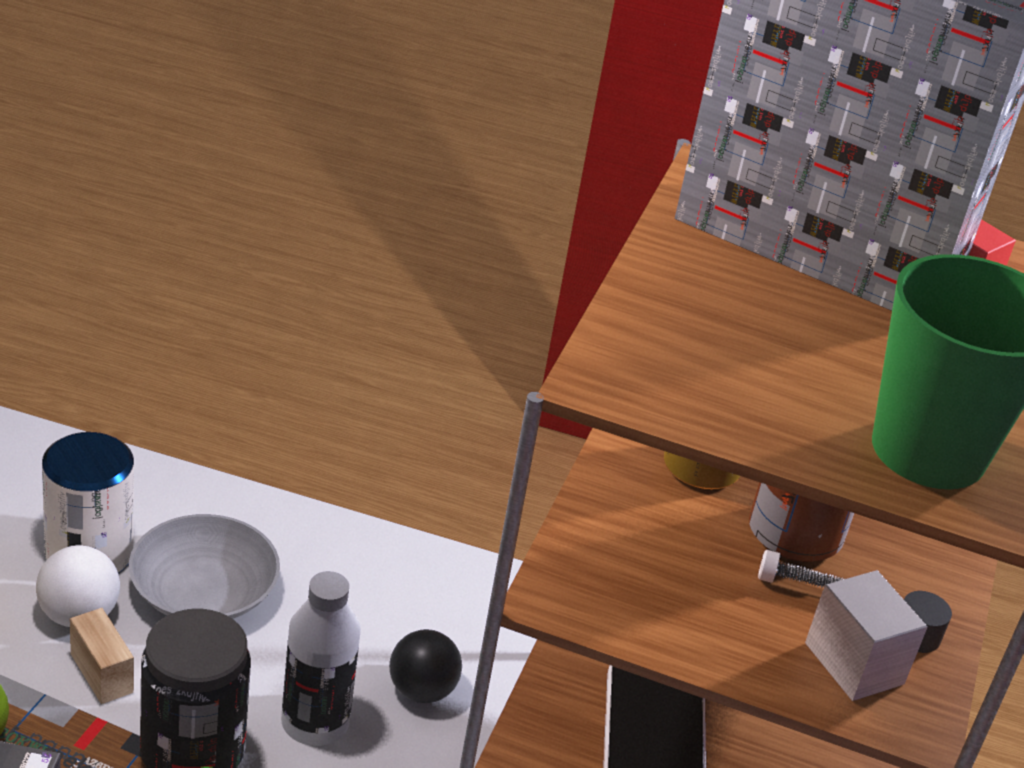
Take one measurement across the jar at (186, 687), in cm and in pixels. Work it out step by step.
Real size ~ 7.7 cm
Edge pixels: (141, 687), (248, 687)
Size in pixels = 248 - 141 = 107 px
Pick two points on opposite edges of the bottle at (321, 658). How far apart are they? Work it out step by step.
Real size ~ 5.4 cm
Edge pixels: (286, 654), (356, 662)
Size in pixels = sqrt((356 - 286)**2 + (662 - 654)**2) = 70 px
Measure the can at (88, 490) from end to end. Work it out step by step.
Real size ~ 9.5 cm
Edge pixels: (88, 432), (88, 546)
Size in pixels = 546 - 432 = 114 px
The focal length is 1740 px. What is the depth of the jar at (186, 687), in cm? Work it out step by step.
Distance = focal length * real size / size in pixels = 1740 * 7.7 / 107 = 125.2 cm
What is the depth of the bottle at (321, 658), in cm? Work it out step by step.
Distance = focal length * real size / size in pixels = 1740 * 5.4 / 70 = 134.2 cm
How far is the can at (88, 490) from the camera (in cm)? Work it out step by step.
Distance = focal length * real size / size in pixels = 1740 * 9.5 / 114 = 145.0 cm
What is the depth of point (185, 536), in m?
1.51
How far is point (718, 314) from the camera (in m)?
1.02
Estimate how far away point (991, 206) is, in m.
3.51
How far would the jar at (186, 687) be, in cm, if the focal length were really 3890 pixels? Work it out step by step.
Distance = focal length * real size / size in pixels = 3890 * 7.7 / 107 = 279.9 cm
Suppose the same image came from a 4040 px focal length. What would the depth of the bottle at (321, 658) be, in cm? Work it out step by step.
Distance = focal length * real size / size in pixels = 4040 * 5.4 / 70 = 311.7 cm
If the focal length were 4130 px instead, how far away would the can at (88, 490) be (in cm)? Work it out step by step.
Distance = focal length * real size / size in pixels = 4130 * 9.5 / 114 = 344.2 cm
